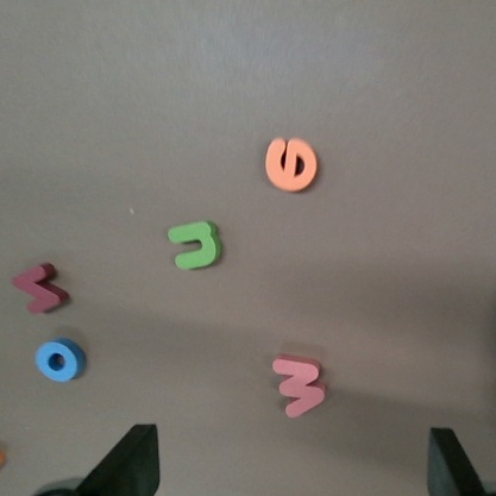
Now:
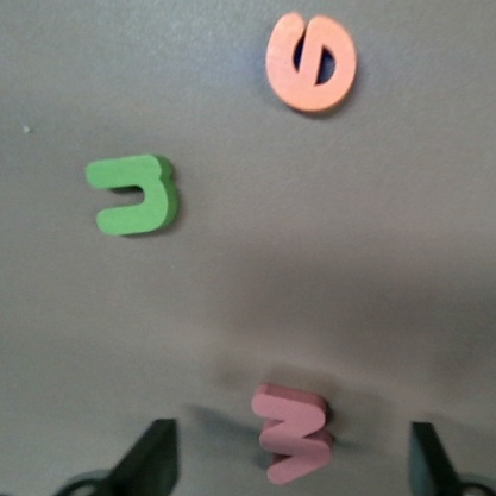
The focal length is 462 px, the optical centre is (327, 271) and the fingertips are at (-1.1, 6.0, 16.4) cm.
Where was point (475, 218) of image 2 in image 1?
[397, 244]
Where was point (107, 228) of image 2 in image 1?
[181, 265]
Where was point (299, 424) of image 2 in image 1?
[302, 377]
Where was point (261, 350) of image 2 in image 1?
[276, 332]
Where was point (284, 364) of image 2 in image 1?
[292, 340]
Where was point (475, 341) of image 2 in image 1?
[407, 319]
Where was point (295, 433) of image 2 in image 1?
[301, 383]
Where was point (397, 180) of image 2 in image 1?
[348, 225]
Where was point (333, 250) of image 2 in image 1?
[314, 269]
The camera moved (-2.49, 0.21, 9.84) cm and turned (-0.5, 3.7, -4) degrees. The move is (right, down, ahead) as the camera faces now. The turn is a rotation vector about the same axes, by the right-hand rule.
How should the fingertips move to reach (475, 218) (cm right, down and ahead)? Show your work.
In image 1: (397, 244)
Lens distortion: small
Corrected for the turn = (397, 244) rotated by (0.5, -3.7, 4) degrees = (369, 244)
Shift in x = 369 - 475 = -106 px
Pixels from centre = 369 - 327 = 42 px
Depth = (focal length · move right - pixels from centre · move ahead) / shift = (462 · (-2.49) - 42 · 9.84) / (-106) = (-1150.38 - 413.28) / (-106) = -1563.66 / (-106) = 14.8 cm
Right of the camera = (x - centre x) · depth / focal length = (475 - 327) · 14.8 / 462 = 4.7 cm
Down from the camera = (y - centre y) · depth / focal length = (218 - 271) · 14.8 / 462 = -1.7 cm
Offset = (right, down, depth) - fingertips = (4.7, -1.7, 14.8) - (-1.1, 6.0, 16.4) = (5.8, -7.7, -1.6) cm
Between the fingers? no
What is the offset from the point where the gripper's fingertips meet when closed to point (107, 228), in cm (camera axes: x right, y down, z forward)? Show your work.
In image 1: (181, 265)
Lens distortion: small
Corrected for the turn = (181, 265) rotated by (0.5, -3.7, 4) degrees = (148, 249)
Shift in x = 148 - 107 = 41 px
Pixels from centre = 148 - 327 = -179 px
Depth = (focal length · move right - pixels from centre · move ahead) / shift = (462 · (-2.49) - (-179) · 9.84) / 41 = (-1150.38 - (-1761.36)) / 41 = 610.98 / 41 = 14.9 cm
Right of the camera = (x - centre x) · depth / focal length = (107 - 327) · 14.9 / 462 = -7.1 cm
Down from the camera = (y - centre y) · depth / focal length = (228 - 271) · 14.9 / 462 = -1.4 cm
Offset = (right, down, depth) - fingertips = (-7.1, -1.4, 14.9) - (-1.1, 6.0, 16.4) = (-6.0, -7.4, -1.5) cm
Between the fingers? no
